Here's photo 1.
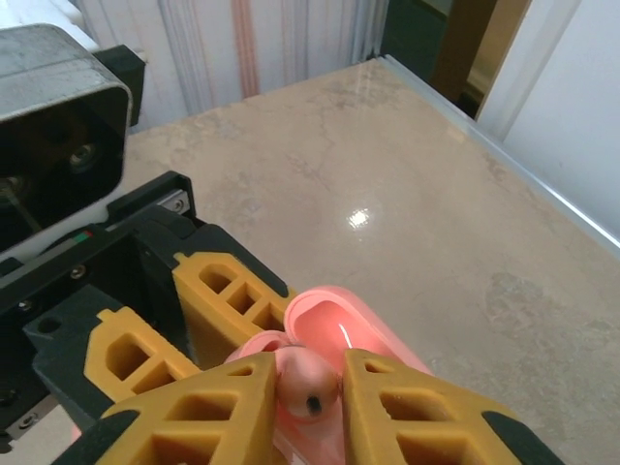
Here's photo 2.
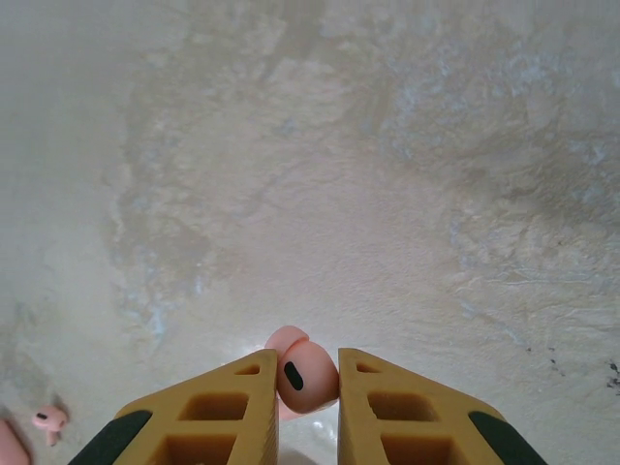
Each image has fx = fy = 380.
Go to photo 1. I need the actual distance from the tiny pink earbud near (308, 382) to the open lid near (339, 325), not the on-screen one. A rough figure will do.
about 0.02 metres

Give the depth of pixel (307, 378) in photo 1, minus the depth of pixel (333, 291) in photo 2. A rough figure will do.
-0.09 metres

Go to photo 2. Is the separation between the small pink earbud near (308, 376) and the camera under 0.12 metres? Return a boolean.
true

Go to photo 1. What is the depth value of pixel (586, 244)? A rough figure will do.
about 0.47 metres

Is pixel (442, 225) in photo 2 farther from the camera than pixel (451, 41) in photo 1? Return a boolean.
false

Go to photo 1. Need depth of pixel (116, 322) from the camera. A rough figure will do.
about 0.11 metres

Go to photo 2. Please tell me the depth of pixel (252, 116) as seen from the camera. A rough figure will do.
about 0.18 metres

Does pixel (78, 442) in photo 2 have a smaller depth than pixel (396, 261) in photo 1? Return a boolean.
true

